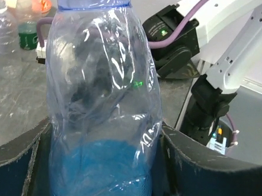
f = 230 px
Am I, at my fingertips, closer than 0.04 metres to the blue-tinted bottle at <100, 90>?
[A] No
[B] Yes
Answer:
A
